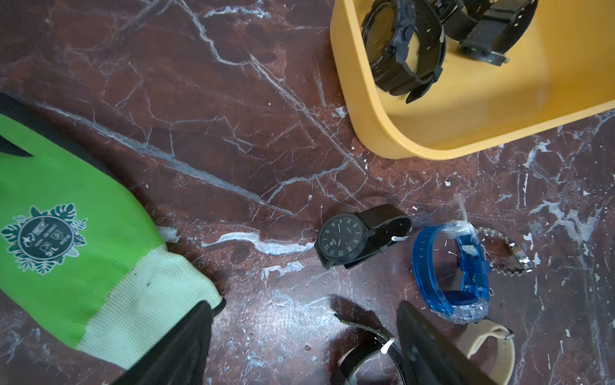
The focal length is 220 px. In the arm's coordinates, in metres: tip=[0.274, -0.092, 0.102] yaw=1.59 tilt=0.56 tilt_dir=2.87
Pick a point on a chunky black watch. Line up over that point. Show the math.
Chunky black watch: at (394, 19)
Going straight down, the gripper lands at: (287, 261)
Gap right in the picture ≈ 0.070 m
Gap up in the picture ≈ 0.166 m
Picture right, in the arm's axes = (cos(yaw), sin(yaw)) = (cos(1.59), sin(1.59)) = (-0.019, 1.000)
Picture up, in the arm's axes = (-sin(yaw), cos(yaw)) = (-1.000, -0.019)
Move = gap right × picture right + gap up × picture up = 0.070 × (-0.019, 1.000) + 0.166 × (-1.000, -0.019) = (-0.167, 0.067) m
New position = tip + move = (0.274, -0.092) + (-0.167, 0.067) = (0.107, -0.025) m
Distance to move = √((-0.167)² + 0.067²) = 0.180 m
Lined up before the move (within 0.02 m)? 0.180 ≥ 0.02, so no
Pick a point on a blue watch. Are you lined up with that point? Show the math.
Blue watch: at (462, 306)
Going straight down, the gripper lands at: (287, 261)
Gap right in the picture ≈ 0.137 m
Gap up in the picture ≈ -0.033 m
Picture right, in the arm's axes = (cos(yaw), sin(yaw)) = (cos(1.59), sin(1.59)) = (-0.019, 1.000)
Picture up, in the arm's axes = (-sin(yaw), cos(yaw)) = (-1.000, -0.019)
Move = gap right × picture right + gap up × picture up = 0.137 × (-0.019, 1.000) + (-0.033) × (-1.000, -0.019) = (0.030, 0.138) m
New position = tip + move = (0.274, -0.092) + (0.030, 0.138) = (0.304, 0.046) m
Distance to move = √(0.030² + 0.138²) = 0.141 m
Lined up (within 0.02 m)? 0.141 ≥ 0.02, so no
